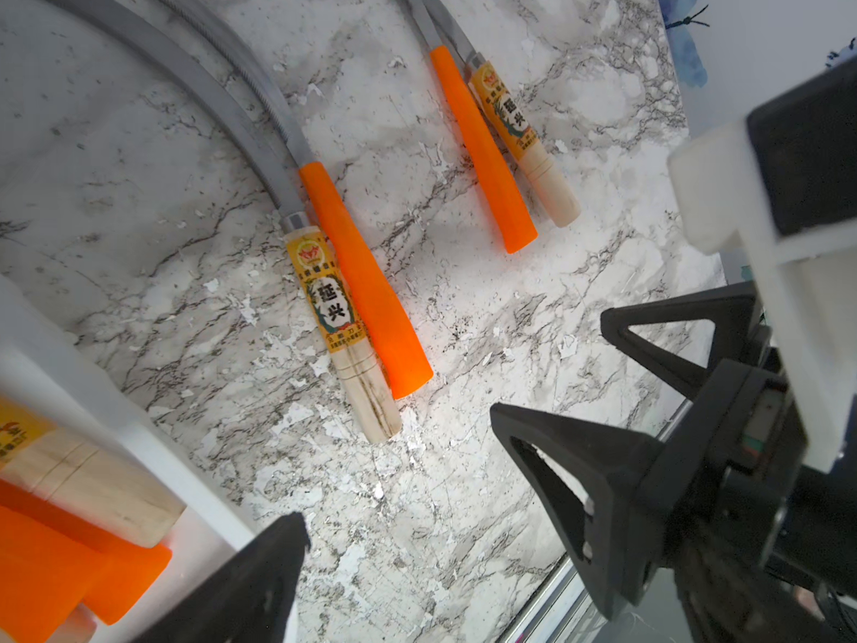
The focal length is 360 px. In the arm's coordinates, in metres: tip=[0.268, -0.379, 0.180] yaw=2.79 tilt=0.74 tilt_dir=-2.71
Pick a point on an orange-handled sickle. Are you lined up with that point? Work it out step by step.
Orange-handled sickle: pixel (395, 341)
Where the gripper would land if it went straight down: (337, 413)
Gap right in the image ≈ 0.031 m
Gap up in the image ≈ 0.042 m
Image right, in the arm's axes = (cos(yaw), sin(yaw)) = (cos(2.79), sin(2.79)) = (-0.939, 0.344)
Image up, in the arm's axes = (-sin(yaw), cos(yaw)) = (-0.344, -0.939)
Move = gap right · image right + gap up · image up = 0.031 · (-0.939, 0.344) + 0.042 · (-0.344, -0.939) = (-0.044, -0.029) m
New position = tip + move = (0.268, -0.379) + (-0.044, -0.029) = (0.224, -0.408) m
Length of the move = √((-0.044)² + (-0.029)²) = 0.053 m
Lined up (within 0.02 m)? 0.053 ≥ 0.02, so no
